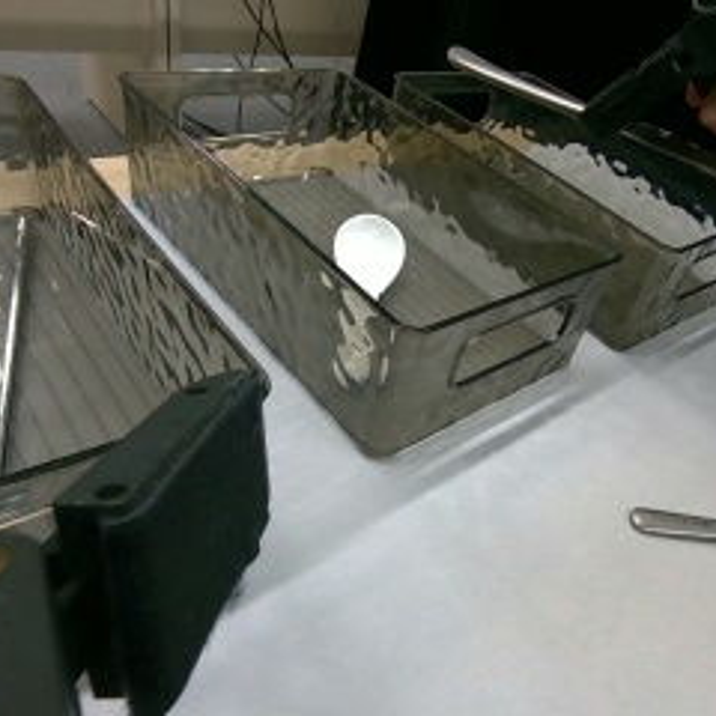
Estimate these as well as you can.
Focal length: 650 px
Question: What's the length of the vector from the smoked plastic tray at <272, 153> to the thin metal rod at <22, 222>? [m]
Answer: 0.167

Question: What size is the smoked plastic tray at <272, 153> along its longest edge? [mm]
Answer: 273

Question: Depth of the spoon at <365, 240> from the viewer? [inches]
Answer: 15.4

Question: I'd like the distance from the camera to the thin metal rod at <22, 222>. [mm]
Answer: 350

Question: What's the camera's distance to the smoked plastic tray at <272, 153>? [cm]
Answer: 45.8

